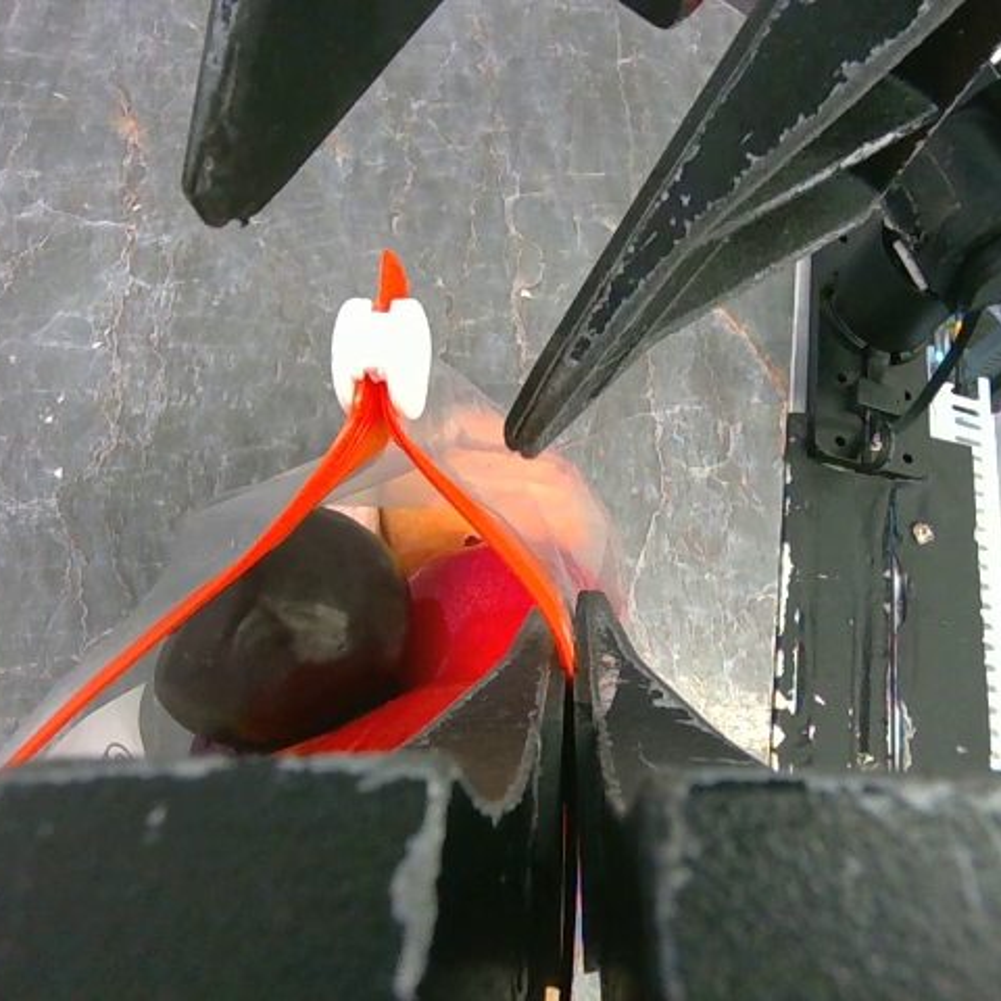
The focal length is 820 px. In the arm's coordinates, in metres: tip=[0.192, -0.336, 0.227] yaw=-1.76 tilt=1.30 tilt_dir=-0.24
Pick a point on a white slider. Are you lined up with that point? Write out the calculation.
White slider: at (378, 345)
Spot straight below the gripper: (480, 747)
Error right in the image ≈ -0.035 m
Error up in the image ≈ 0.017 m
Image right, in the arm's axes = (cos(yaw), sin(yaw)) = (cos(-1.76), sin(-1.76)) = (-0.188, -0.982)
Image up, in the arm's axes = (-sin(yaw), cos(yaw)) = (0.982, -0.188)
Move = error right × image right + error up × image up = -0.035 × (-0.188, -0.982) + 0.017 × (0.982, -0.188) = (0.023, 0.031) m
Target = tip + move = (0.192, -0.336) + (0.023, 0.031) = (0.215, -0.305) m
Distance to move = √(0.023² + 0.031²) = 0.039 m
Lined up (within 0.02 m)? 0.039 ≥ 0.02, so no
